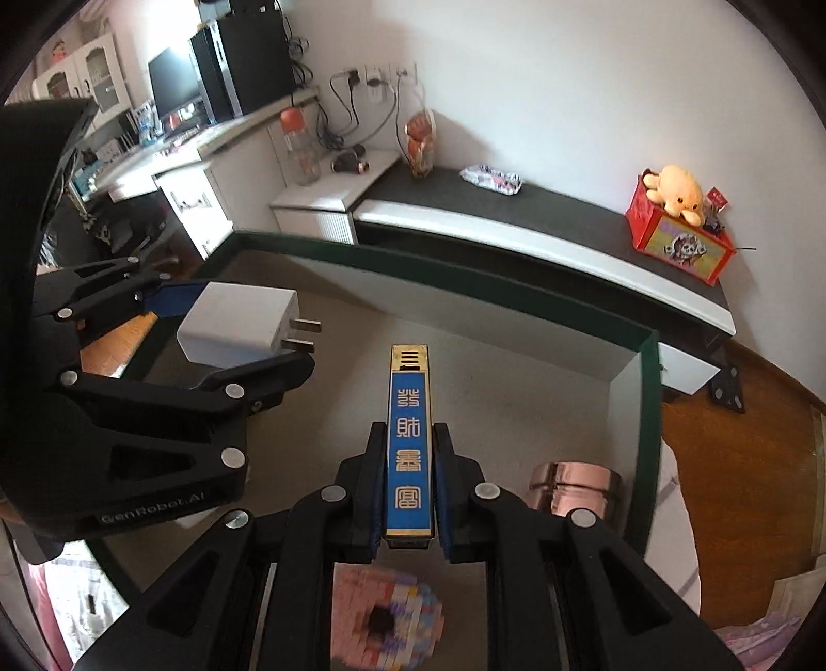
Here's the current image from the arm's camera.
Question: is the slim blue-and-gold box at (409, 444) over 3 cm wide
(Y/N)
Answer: N

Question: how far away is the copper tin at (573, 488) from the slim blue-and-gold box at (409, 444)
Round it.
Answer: 7 cm

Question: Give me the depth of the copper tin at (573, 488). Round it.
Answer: 11 cm

